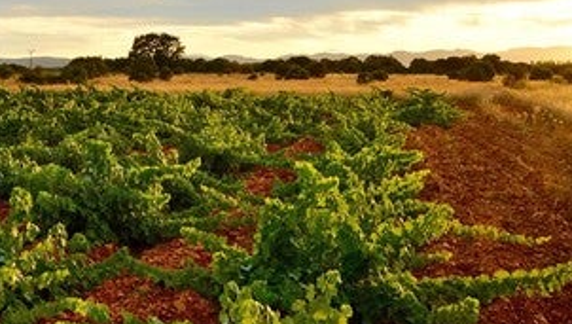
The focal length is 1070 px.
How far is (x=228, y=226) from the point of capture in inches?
417

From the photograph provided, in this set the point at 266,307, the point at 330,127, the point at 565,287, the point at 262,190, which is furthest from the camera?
the point at 330,127

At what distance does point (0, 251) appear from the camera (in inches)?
290

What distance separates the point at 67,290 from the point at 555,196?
9.59m

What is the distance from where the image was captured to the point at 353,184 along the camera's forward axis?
1023 centimetres

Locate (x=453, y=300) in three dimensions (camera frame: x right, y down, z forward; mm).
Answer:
(1156, 958, 7666)

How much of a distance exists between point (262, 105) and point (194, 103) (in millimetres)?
1965

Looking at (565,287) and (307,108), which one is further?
(307,108)

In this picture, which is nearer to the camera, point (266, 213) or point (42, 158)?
point (266, 213)

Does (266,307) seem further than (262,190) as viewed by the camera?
No

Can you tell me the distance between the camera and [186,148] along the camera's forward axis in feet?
53.2

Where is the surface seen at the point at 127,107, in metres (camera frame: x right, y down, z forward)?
(-3.82, -1.32, 25.60)

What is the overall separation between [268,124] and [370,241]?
52.2ft

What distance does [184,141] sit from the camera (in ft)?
54.3

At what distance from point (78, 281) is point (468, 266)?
3.59m

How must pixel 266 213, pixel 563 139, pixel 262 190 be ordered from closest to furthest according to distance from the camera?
pixel 266 213 < pixel 262 190 < pixel 563 139

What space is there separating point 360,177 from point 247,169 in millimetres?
4261

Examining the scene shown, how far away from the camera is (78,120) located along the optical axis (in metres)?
22.2

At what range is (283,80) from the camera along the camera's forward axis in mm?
78979

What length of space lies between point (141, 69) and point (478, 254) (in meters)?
64.4

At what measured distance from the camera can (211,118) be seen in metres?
20.5

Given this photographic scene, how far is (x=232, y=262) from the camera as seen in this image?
23.3 ft

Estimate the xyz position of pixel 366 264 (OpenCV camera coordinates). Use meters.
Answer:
(0.53, 0.68, 7.32)
